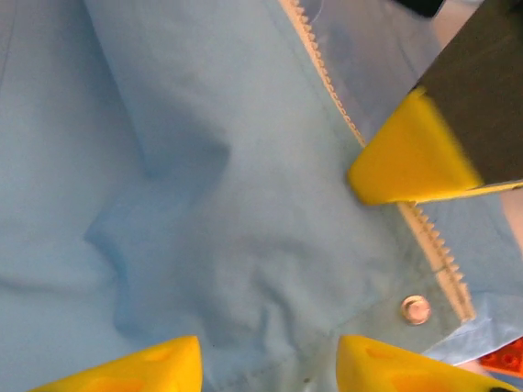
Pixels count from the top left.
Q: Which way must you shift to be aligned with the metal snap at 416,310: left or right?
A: Right, judging by the image.
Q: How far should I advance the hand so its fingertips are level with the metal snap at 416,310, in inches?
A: Around 1.3 in forward.
